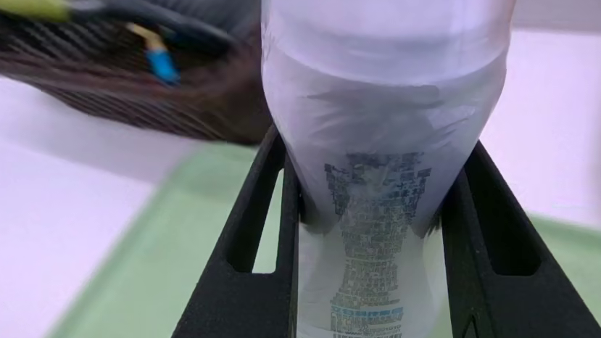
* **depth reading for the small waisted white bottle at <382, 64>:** 7.2 centimeters
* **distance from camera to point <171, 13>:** 37.2 centimeters
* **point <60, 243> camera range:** 35.6 centimeters
